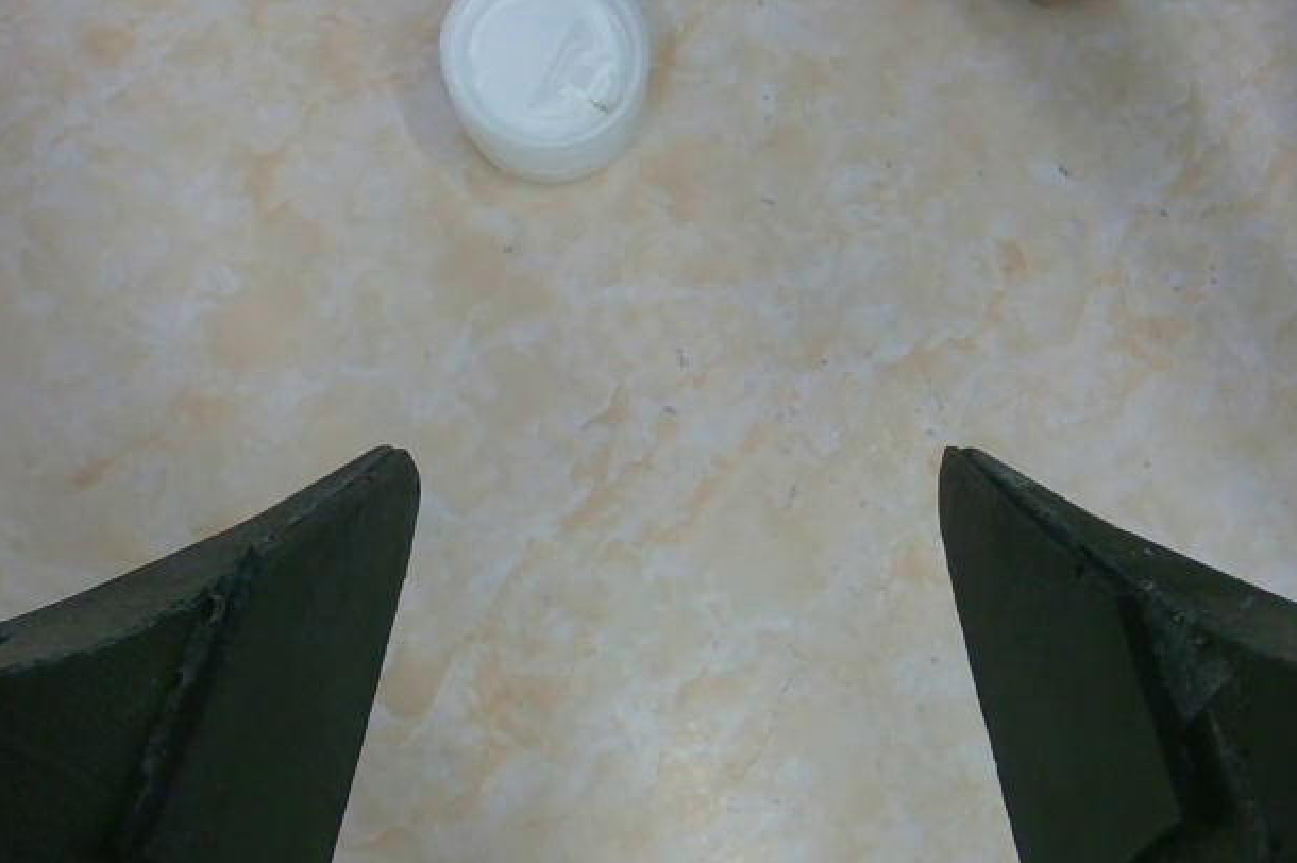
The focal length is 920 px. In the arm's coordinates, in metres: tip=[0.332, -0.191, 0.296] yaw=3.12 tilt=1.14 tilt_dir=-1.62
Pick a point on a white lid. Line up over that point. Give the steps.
White lid: pixel (547, 64)
Spot straight below the gripper: (634, 561)
Gap right in the image ≈ -0.045 m
Gap up in the image ≈ 0.216 m
Image right, in the arm's axes = (cos(yaw), sin(yaw)) = (cos(3.12), sin(3.12)) = (-1.000, 0.022)
Image up, in the arm's axes = (-sin(yaw), cos(yaw)) = (-0.022, -1.000)
Move = gap right * image right + gap up * image up = -0.045 * (-1.000, 0.022) + 0.216 * (-0.022, -1.000) = (0.040, -0.217) m
New position = tip + move = (0.332, -0.191) + (0.040, -0.217) = (0.372, -0.408) m
Length of the move = sqrt(0.040^2 + (-0.217)^2) = 0.221 m
Lined up before the move (within 0.02 m)? 0.221 >= 0.02, so no
